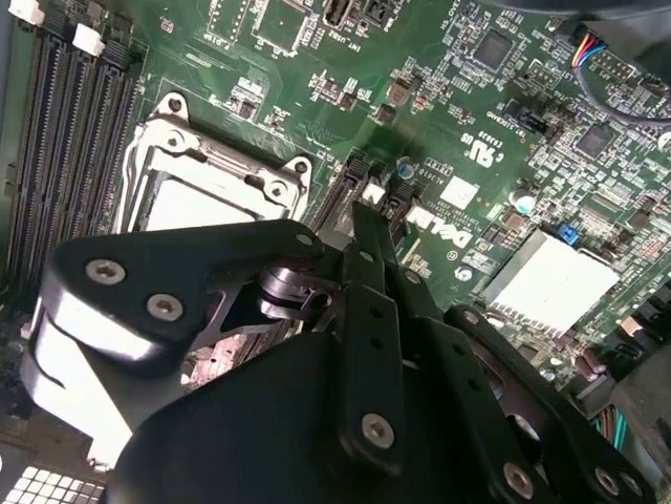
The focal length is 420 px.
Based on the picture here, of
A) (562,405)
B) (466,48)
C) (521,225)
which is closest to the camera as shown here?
(562,405)

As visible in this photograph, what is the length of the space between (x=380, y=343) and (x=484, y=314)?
0.474 feet

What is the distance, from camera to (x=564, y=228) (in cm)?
18.6

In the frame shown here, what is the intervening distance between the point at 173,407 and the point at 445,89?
0.148 metres

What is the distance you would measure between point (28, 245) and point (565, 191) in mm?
252

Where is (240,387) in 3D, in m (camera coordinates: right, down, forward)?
(-0.016, 0.024, 0.070)

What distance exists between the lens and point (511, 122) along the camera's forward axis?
0.550 feet

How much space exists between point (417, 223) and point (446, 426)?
10.0 cm

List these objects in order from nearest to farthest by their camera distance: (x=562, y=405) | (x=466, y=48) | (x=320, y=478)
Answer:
(x=320, y=478) < (x=562, y=405) < (x=466, y=48)

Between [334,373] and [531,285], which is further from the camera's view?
[531,285]

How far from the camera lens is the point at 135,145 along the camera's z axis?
172mm

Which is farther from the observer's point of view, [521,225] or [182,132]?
[521,225]

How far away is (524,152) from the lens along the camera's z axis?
0.174m

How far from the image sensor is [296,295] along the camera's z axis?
4.59 inches

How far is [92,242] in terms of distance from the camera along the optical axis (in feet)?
0.259

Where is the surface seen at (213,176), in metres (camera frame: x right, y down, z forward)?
(-0.051, -0.030, 0.175)

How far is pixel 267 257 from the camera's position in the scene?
0.105 meters

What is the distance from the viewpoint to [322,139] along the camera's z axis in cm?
17.3

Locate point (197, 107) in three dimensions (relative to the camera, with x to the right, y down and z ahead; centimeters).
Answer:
(-5.5, -5.7, 16.7)

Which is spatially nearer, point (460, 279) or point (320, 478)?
point (320, 478)

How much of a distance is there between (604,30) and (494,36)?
3.7 cm

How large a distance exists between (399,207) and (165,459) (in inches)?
5.58

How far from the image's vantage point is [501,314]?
21.5cm
